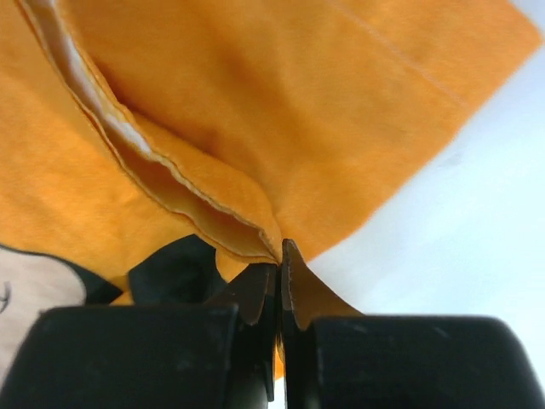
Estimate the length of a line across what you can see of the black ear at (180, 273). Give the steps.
True size ≈ 5.1 cm
Edges: (131, 290), (214, 262)
Size in the image = √((214 - 131)² + (290 - 262)²) = 88 px
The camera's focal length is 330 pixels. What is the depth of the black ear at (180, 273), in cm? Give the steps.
Distance from the camera = focal length · true size / size in the image = 330 · 5.1 / 88 = 19.1 cm
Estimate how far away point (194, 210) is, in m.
0.17
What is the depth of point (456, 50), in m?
0.18
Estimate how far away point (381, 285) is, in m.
0.23
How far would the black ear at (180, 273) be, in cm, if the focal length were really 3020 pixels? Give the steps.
Distance from the camera = focal length · true size / size in the image = 3020 · 5.1 / 88 = 175.0 cm
